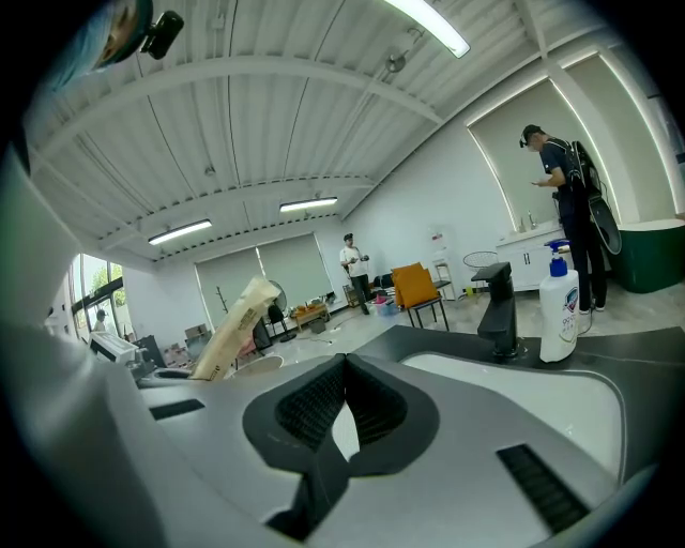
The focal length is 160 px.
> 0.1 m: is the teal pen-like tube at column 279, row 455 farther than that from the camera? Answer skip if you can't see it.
skip
